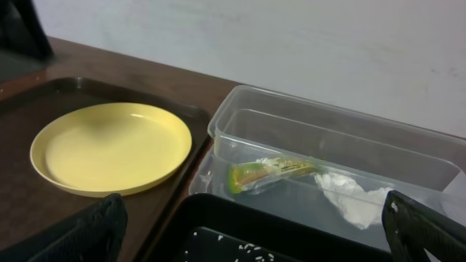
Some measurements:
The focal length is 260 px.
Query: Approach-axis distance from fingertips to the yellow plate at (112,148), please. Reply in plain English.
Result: Looking down the gripper's axis, the fingertips are behind the yellow plate by 22.6 cm.
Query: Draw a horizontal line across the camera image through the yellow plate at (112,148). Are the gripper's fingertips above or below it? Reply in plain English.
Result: In the camera image, the gripper's fingertips are below the yellow plate at (112,148).
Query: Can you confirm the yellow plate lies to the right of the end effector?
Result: No.
